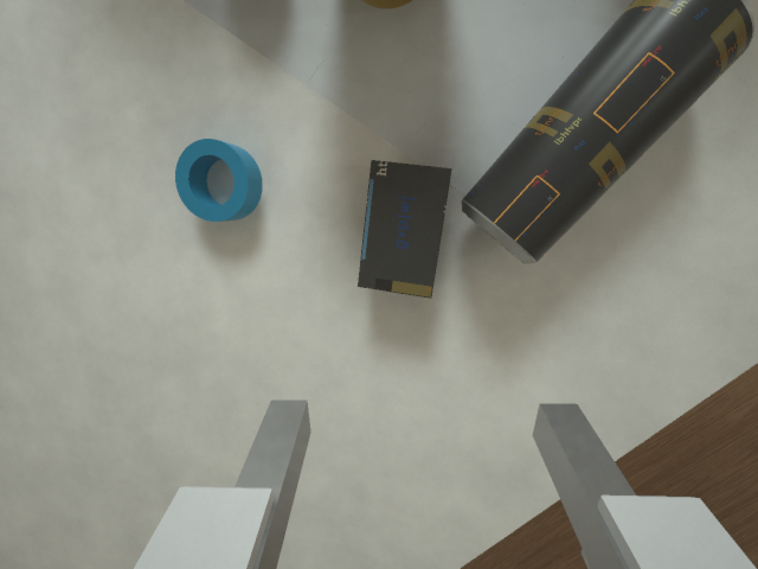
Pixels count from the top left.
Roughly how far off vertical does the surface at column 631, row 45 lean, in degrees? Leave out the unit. 55
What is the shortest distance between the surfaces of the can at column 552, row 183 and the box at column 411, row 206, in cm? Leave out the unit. 0.8
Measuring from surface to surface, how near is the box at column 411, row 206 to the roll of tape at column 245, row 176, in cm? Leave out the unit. 8.0
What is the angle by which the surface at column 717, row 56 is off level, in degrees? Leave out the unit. 34
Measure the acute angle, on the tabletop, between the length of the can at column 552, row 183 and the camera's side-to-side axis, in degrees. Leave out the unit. 51
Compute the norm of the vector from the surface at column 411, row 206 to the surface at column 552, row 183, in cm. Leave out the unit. 7.1
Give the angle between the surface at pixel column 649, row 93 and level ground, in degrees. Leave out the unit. 8
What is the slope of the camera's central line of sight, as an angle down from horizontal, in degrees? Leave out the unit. 74
